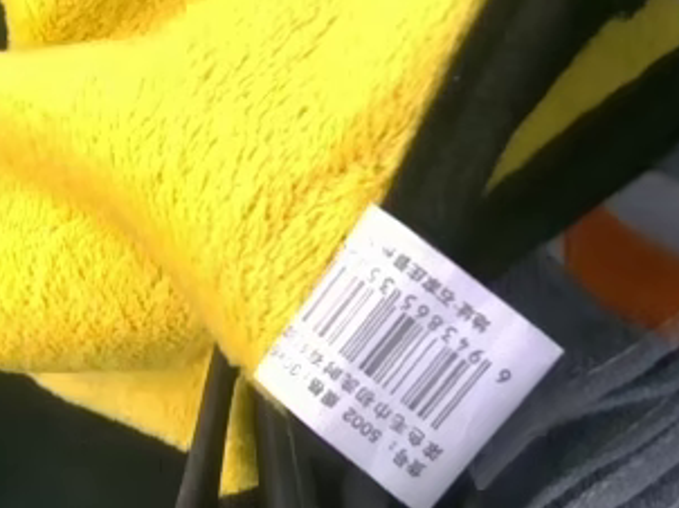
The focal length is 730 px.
Horizontal move in the image needed to bring the white tag to the yellow towel at (136,167): left.
the on-screen vertical direction for getting the yellow towel at (136,167) to the white tag is down
